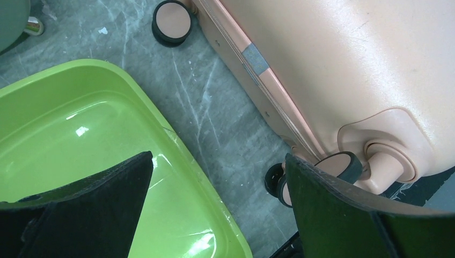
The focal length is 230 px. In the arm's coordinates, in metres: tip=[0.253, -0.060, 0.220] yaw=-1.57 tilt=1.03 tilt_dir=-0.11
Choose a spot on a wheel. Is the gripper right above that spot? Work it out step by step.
Wheel: pixel (275, 172)
Spot straight below the gripper: (199, 159)
Error right in the picture ~ 0.114 m
Error up in the picture ~ -0.018 m
Picture right, in the arm's axes = (cos(yaw), sin(yaw)) = (cos(-1.57), sin(-1.57)) = (0.001, -1.000)
Picture up, in the arm's axes = (-sin(yaw), cos(yaw)) = (1.000, 0.001)
Move = error right * picture right + error up * picture up = 0.114 * (0.001, -1.000) + (-0.018) * (1.000, 0.001) = (-0.018, -0.114) m
Target = tip + move = (0.253, -0.060) + (-0.018, -0.114) = (0.235, -0.174) m
Length of the move = sqrt((-0.018)**2 + (-0.114)**2) = 0.115 m
Lined up (within 0.02 m)? 0.115 >= 0.02, so no
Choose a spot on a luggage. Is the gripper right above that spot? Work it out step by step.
Luggage: pixel (340, 64)
Spot straight below the gripper: (199, 159)
Error right in the picture ~ 0.094 m
Error up in the picture ~ 0.071 m
Picture right, in the arm's axes = (cos(yaw), sin(yaw)) = (cos(-1.57), sin(-1.57)) = (0.001, -1.000)
Picture up, in the arm's axes = (-sin(yaw), cos(yaw)) = (1.000, 0.001)
Move = error right * picture right + error up * picture up = 0.094 * (0.001, -1.000) + 0.071 * (1.000, 0.001) = (0.071, -0.094) m
Target = tip + move = (0.253, -0.060) + (0.071, -0.094) = (0.324, -0.154) m
Length of the move = sqrt(0.071**2 + (-0.094)**2) = 0.118 m
Lined up (within 0.02 m)? 0.118 >= 0.02, so no
